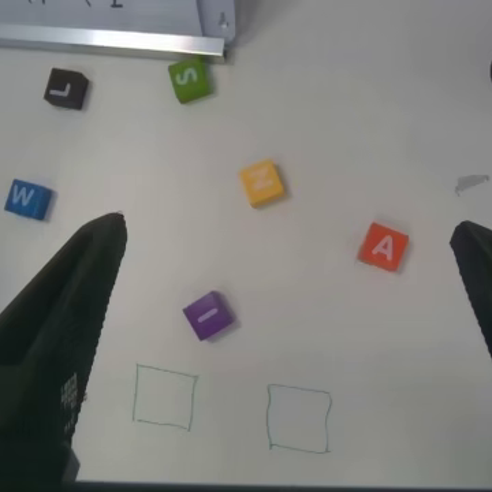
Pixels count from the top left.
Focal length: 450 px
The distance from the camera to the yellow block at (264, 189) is 358mm.
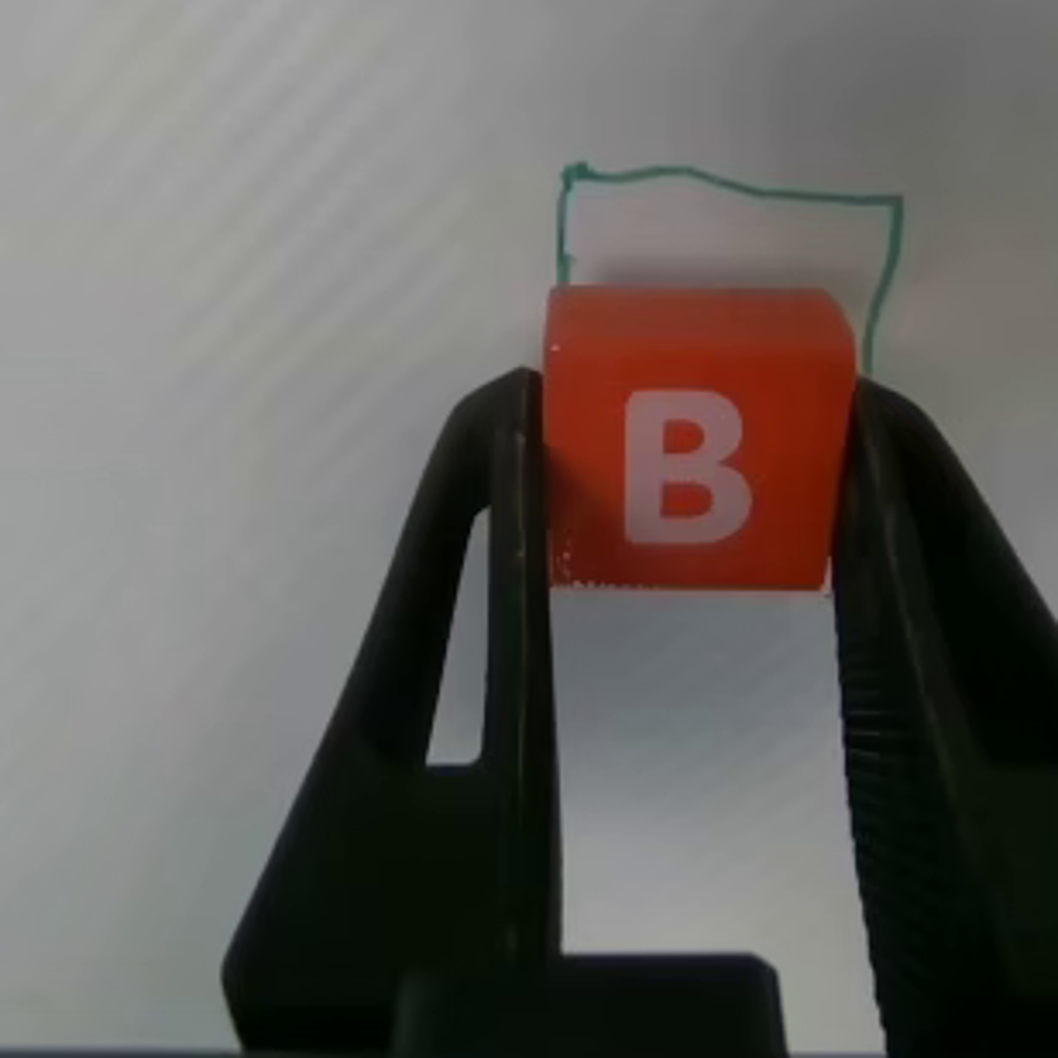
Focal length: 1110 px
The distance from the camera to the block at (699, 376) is 109mm.
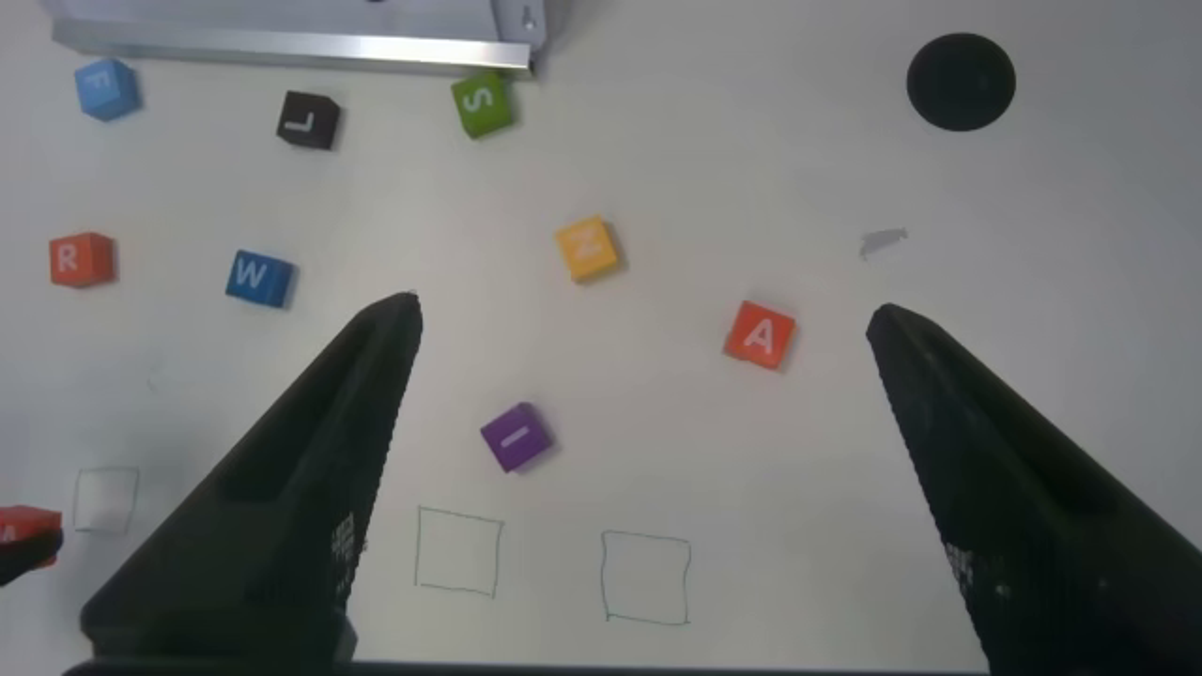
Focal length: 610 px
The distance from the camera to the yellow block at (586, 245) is 349mm.
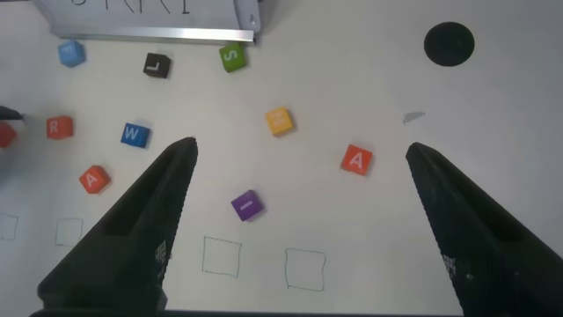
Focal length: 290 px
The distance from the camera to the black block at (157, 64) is 401mm.
